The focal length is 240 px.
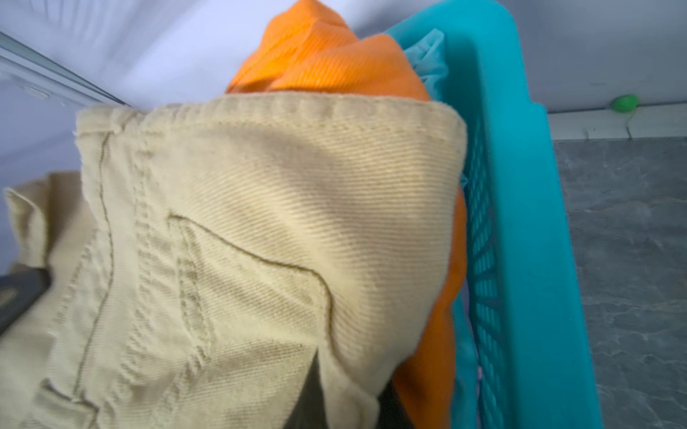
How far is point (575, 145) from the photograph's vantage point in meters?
0.152

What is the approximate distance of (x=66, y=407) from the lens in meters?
0.110

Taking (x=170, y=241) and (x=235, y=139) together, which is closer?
(x=235, y=139)

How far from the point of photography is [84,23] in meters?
0.251

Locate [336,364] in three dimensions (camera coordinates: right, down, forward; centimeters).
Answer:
(-0.2, 3.8, 6.4)

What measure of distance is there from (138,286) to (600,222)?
0.243m

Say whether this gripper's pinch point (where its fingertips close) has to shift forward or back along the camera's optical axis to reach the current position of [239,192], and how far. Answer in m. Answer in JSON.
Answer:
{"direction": "back", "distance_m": 0.021}

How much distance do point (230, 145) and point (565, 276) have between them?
0.107 meters

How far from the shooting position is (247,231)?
3.04 inches

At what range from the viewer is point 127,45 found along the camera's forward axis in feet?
0.854

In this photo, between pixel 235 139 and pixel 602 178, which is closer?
pixel 235 139

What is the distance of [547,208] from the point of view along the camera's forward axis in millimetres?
75

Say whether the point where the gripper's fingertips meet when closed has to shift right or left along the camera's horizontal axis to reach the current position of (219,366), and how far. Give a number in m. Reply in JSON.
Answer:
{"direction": "left", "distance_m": 0.050}

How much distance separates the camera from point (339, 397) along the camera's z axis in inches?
2.41

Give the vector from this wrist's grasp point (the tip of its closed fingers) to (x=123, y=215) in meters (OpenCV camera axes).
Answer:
(-0.100, -0.049, 0.014)

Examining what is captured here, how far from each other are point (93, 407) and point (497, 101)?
20.7 cm

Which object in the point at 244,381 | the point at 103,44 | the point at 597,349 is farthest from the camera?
the point at 103,44

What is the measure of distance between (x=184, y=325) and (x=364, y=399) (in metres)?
0.081

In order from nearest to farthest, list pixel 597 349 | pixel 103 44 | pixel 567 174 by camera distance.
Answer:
1. pixel 597 349
2. pixel 567 174
3. pixel 103 44

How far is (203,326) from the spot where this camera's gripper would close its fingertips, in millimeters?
59

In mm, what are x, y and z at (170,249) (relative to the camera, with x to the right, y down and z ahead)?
(-72, 15, 101)

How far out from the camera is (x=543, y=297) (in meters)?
0.071

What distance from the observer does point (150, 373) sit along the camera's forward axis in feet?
0.346

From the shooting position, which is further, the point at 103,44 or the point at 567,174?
the point at 103,44

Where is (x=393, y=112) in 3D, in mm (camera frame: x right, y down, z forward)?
(14, -26, 67)

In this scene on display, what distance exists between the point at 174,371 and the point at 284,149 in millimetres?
103

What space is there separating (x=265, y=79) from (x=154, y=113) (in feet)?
0.164
